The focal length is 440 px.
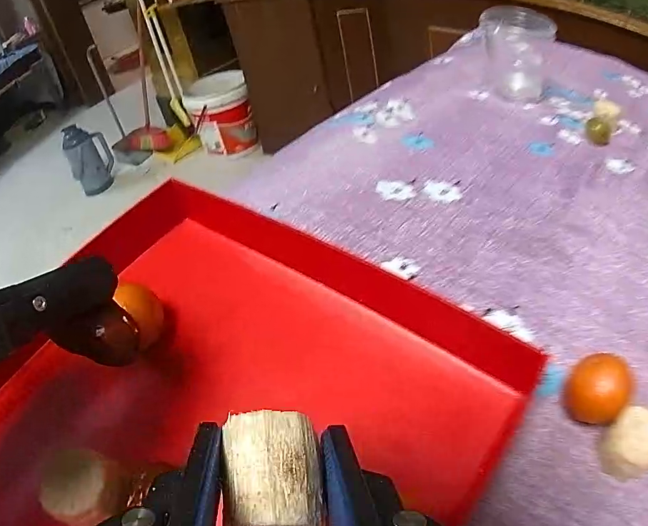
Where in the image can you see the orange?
[142,312]

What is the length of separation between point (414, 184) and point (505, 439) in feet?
0.64

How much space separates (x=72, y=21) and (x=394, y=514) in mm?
3869

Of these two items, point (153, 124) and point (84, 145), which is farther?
point (153, 124)

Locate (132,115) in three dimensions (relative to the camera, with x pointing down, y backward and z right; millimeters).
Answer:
(-1013, -2596, -1222)

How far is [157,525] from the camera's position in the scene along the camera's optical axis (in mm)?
67

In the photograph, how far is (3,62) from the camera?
8.529 ft

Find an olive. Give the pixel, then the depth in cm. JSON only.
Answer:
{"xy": [599, 130], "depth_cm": 31.8}

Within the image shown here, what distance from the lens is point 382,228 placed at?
10.70 inches

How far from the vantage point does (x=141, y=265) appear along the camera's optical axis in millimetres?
254

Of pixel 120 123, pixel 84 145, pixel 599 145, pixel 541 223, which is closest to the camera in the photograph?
pixel 541 223

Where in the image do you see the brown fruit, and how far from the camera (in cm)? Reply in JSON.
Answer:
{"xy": [111, 336], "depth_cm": 14.9}

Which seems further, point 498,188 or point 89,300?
point 498,188

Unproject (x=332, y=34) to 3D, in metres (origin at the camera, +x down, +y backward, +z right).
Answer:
(-0.764, -1.323, 0.049)

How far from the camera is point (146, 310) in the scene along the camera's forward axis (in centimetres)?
19.9

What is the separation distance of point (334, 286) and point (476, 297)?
7.6 centimetres

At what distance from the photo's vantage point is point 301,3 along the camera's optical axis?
4.089ft

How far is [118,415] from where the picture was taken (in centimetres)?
18.5

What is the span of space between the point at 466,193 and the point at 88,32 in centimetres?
376.5

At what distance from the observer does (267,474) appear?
3.69 inches

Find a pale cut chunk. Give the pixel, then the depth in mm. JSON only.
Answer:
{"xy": [271, 473], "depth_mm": 94}

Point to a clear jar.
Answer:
(517, 52)
